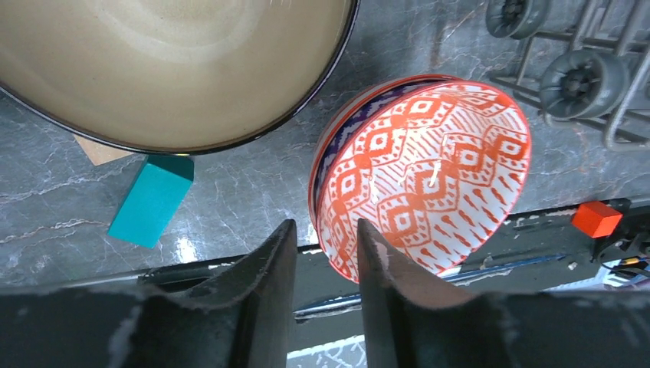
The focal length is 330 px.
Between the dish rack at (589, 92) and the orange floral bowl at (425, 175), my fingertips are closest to the orange floral bowl.
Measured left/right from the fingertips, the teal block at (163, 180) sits 0.085 metres to the left.
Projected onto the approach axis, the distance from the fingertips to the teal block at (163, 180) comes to 0.032 metres.
